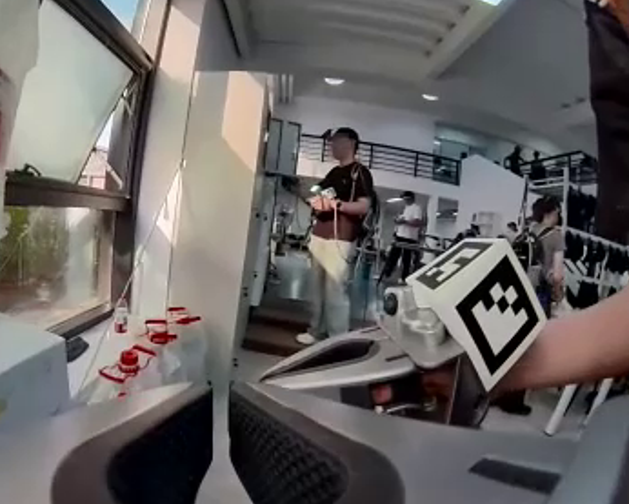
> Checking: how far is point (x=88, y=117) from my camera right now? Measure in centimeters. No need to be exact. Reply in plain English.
Point (x=88, y=117) lies at roughly 97 centimeters from the camera.
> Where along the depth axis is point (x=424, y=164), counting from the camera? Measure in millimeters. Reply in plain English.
The distance from the camera to point (x=424, y=164) is 7571 millimeters.
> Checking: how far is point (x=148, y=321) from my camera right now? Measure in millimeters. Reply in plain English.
The distance between the lens and point (x=148, y=321) is 1067 millimeters.
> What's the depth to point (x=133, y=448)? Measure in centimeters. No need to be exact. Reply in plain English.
In camera coordinates, point (x=133, y=448) has a depth of 5 centimeters.
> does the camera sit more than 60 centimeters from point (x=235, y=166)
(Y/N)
Y
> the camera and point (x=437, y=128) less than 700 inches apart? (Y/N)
Y
